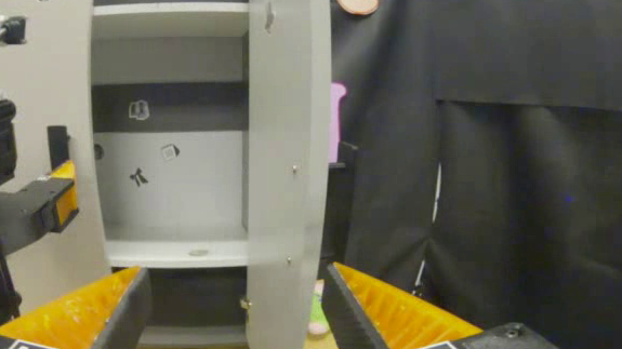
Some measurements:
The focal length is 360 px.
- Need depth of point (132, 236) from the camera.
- 74.1 centimeters
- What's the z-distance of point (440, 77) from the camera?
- 115.9 centimeters
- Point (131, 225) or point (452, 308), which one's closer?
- point (131, 225)
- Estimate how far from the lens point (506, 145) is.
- 96.8 centimeters
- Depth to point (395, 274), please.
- 129.0 centimeters
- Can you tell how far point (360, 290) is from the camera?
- 13.9 centimeters
